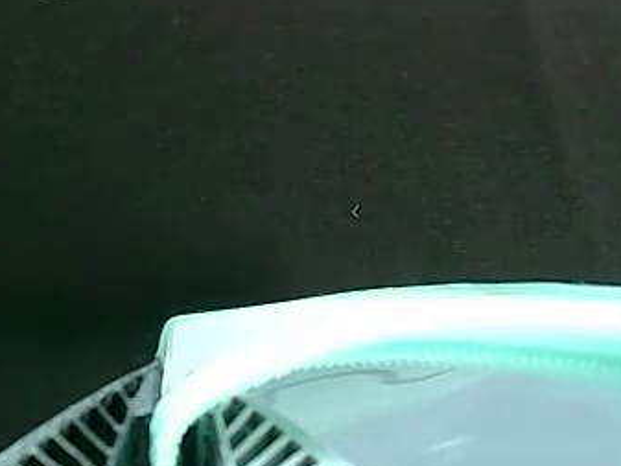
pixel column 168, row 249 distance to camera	358 millimeters
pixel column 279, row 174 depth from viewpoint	387 millimeters
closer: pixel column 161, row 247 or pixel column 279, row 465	Pixel column 279, row 465
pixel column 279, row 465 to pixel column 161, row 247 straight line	258 millimeters
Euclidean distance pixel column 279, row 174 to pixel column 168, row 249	65 millimeters
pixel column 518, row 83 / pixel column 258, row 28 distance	138 millimeters
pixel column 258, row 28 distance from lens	413 millimeters
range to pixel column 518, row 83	448 millimeters
